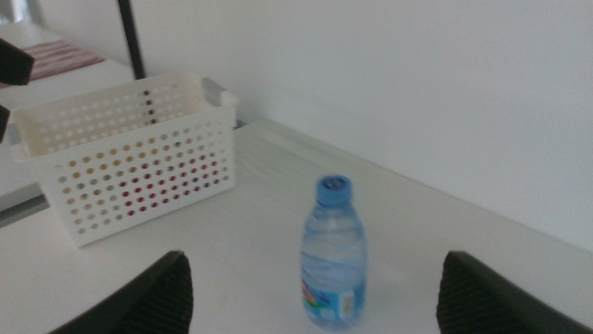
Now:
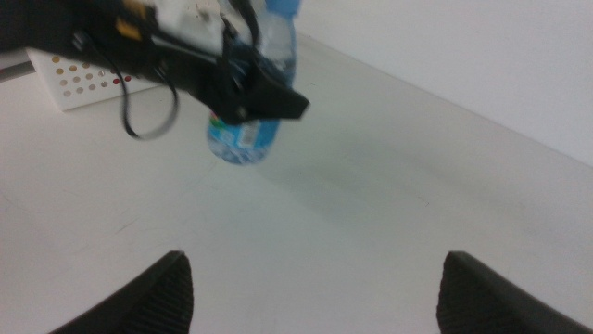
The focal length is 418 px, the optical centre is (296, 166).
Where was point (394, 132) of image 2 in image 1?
[421, 245]
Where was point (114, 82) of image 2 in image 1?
[129, 213]
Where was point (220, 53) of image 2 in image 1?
moved
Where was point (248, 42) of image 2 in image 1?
moved
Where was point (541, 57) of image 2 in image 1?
[571, 156]
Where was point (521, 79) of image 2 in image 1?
[552, 178]
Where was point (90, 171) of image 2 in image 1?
hidden
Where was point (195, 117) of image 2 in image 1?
[210, 243]
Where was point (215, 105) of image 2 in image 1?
moved
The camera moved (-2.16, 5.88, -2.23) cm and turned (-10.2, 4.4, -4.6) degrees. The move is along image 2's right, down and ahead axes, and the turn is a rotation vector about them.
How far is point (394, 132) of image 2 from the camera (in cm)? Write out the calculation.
Same point in image 1: (421, 245)
Lens distortion: small
With the camera's turn undone = (421, 245) rotated by (10.2, -4.4, 4.6) degrees = (381, 177)
Disparity in y = 177 - 132 = 45 px
Pixels from centre = 177 - 166 = 11 px
Depth = (focal length × move down - pixels from centre × move ahead) / disparity = (418 × 5.88 - 11 × (-2.23)) / 45 = (2457.84 - (-24.53)) / 45 = 2482.37 / 45 = 55.2 cm
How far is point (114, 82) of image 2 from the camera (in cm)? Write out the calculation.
Same point in image 1: (129, 213)
Lens distortion: small
With the camera's turn undone = (129, 213) rotated by (10.2, -4.4, 4.6) degrees = (90, 123)
Disparity in y = 123 - 82 = 41 px
Pixels from centre = 123 - 166 = -43 px
Depth = (focal length × move down - pixels from centre × move ahead) / disparity = (418 × 5.88 - (-43) × (-2.23)) / 41 = (2457.84 - 95.89) / 41 = 2361.95 / 41 = 57.6 cm
